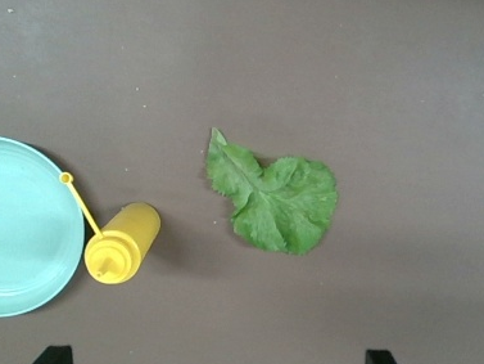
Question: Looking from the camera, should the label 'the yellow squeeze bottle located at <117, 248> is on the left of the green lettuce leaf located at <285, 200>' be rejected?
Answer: no

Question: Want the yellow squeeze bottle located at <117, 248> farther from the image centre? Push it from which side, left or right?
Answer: right

